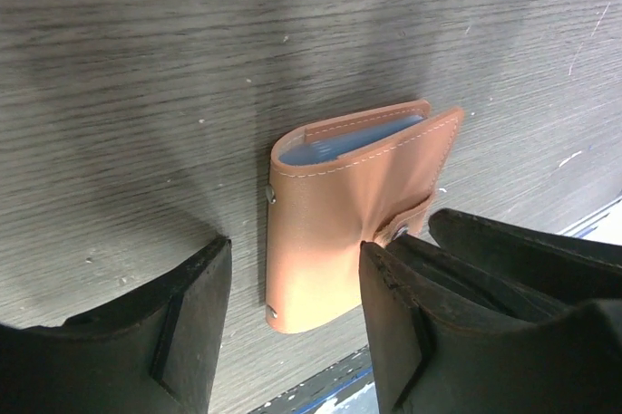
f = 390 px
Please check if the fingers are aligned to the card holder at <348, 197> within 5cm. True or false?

True

